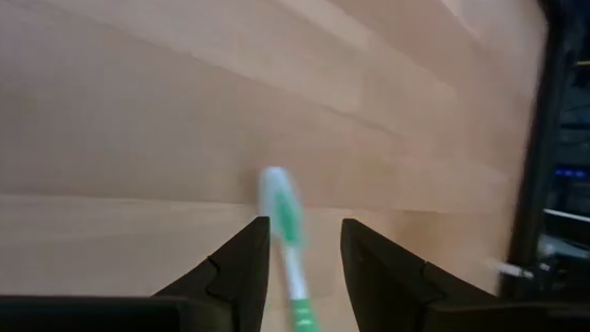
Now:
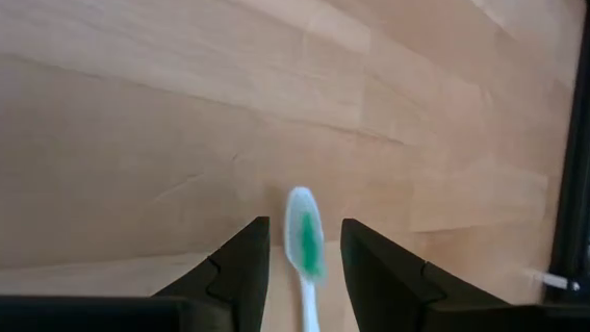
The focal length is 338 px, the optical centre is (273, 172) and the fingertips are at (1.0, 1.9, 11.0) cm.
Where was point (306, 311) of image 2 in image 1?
[289, 272]
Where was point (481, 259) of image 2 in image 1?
[449, 243]
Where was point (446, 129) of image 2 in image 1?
[428, 125]
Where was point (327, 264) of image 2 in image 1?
[306, 233]
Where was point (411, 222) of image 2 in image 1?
[394, 202]
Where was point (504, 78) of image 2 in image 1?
[476, 85]
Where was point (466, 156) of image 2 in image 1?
[442, 151]
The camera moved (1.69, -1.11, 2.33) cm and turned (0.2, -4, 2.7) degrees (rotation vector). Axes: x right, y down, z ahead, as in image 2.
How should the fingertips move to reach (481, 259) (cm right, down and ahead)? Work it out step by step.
In image 1: (449, 243)
Lens distortion: small
Corrected for the turn = (449, 243) rotated by (-0.2, 4, -2.7) degrees = (484, 238)
Parallax in y = 238 − 259 = -21 px
Pixels from centre = 238 − 172 = 66 px
Depth = (focal length × move down − pixels from centre × move ahead) / parallax = (338 × (-1.11) − 66 × 2.33) / (-21) = (-375.18 − 153.78) / (-21) = -528.96 / (-21) = 25.2 cm
Right of the camera ≈ 15.7 cm
Down from the camera ≈ 6.5 cm
From the fingertips = (right, down, depth) − fingertips = (15.7, 6.5, 25.2) − (1.0, 1.9, 11.0) = (14.7, 4.6, 14.2) cm
Would closing now pinch that exact spot? no
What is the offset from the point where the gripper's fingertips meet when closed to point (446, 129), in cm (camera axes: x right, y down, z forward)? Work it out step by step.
In image 1: (428, 125)
Lens distortion: small
Corrected for the turn = (428, 125) rotated by (-0.2, 4, -2.7) degrees = (455, 116)
Parallax in y = 116 − 129 = -13 px
Pixels from centre = 116 − 172 = -56 px
Depth = (focal length × move down − pixels from centre × move ahead) / parallax = (338 × (-1.11) − (-56) × 2.33) / (-13) = (-375.18 − (-130.48)) / (-13) = -244.7 / (-13) = 18.8 cm
Right of the camera = (x − centre x) × depth / focal length = (446 − 273) × 18.8 / 338 = 9.6 cm
Down from the camera = (y − centre y) × depth / focal length = (129 − 172) × 18.8 / 338 = -2.4 cm
From the fingertips = (right, down, depth) − fingertips = (9.6, -2.4, 18.8) − (1.0, 1.9, 11.0) = (8.6, -4.3, 7.8) cm
Would closing now pinch that exact spot? no
